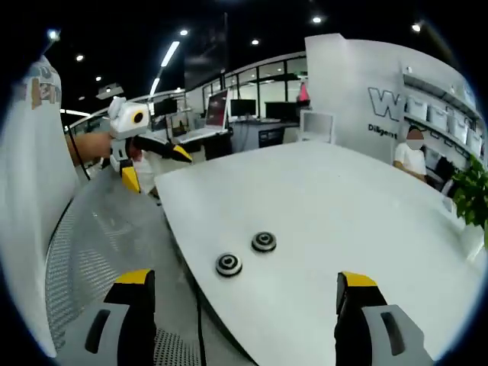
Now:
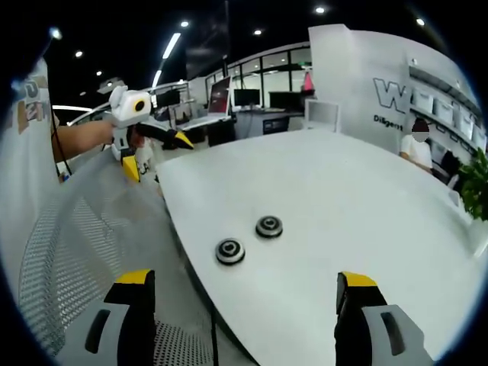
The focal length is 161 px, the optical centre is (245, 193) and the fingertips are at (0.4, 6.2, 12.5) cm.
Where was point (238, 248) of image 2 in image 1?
[236, 262]
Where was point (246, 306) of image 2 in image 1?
[245, 313]
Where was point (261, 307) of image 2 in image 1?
[259, 314]
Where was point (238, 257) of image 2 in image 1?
[236, 269]
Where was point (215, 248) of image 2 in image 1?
[215, 262]
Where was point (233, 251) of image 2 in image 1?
[232, 264]
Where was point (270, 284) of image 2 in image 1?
[266, 294]
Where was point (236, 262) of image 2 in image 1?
[234, 274]
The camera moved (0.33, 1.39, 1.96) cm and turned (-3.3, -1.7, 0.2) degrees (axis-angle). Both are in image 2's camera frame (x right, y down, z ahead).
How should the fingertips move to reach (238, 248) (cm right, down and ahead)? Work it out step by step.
Same point in image 1: (236, 262)
Lens distortion: small
With the camera's turn undone = (236, 262) rotated by (3.3, 1.7, -0.2) degrees = (241, 251)
Parallax in x = 241 - 238 = 3 px, too small to triangulate
Estimated depth ≈ 21.4 cm
Right of the camera ≈ -1.1 cm
Down from the camera ≈ 7.7 cm
Offset = (right, down, depth) - fingertips = (-1.1, 7.7, 21.4) - (0.4, 6.2, 12.5) = (-1.5, 1.5, 8.9) cm
Would the fingertips close on that exact spot? no
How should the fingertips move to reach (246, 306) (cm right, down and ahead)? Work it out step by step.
Same point in image 1: (245, 313)
Lens distortion: too large to triangulate
Estimated depth ≈ 16.1 cm
Right of the camera ≈ 0.1 cm
Down from the camera ≈ 13.7 cm
Offset = (right, down, depth) - fingertips = (0.1, 13.7, 16.1) - (0.4, 6.2, 12.5) = (-0.3, 7.5, 3.6) cm
Would the fingertips close on that exact spot? no
